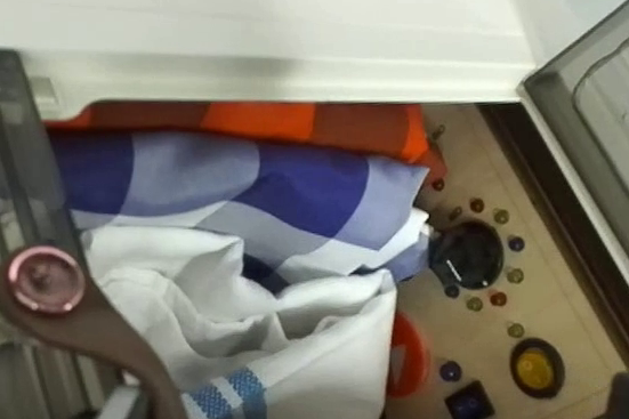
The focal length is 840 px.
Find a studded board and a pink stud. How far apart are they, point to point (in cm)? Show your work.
Studded board: at (506, 357), depth ≈ 31.8 cm
Pink stud: at (45, 274), depth ≈ 16.5 cm
Offset in the image plane ≈ 14.6 cm
Depth offset = 31.8 - 16.5 = 15.3 cm
Distance = √(offset in the image plane² + depth offset²) = √(14.6² + 15.3²) = 21.1 cm
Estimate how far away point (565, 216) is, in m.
0.29
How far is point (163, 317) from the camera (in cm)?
33.2
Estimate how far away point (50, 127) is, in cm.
24.9
